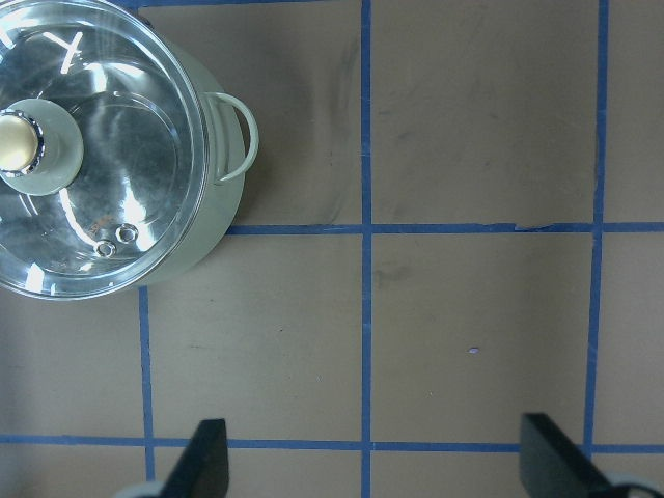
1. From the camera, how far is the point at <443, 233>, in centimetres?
50.2
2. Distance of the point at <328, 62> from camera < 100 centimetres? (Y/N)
Y.
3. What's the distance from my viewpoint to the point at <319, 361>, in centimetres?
52.0
